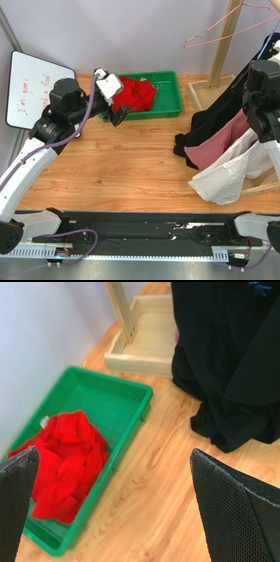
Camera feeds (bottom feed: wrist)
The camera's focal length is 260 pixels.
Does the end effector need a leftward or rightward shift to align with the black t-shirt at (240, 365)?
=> Right.
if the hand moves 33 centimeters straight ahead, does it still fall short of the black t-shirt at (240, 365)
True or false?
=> False.
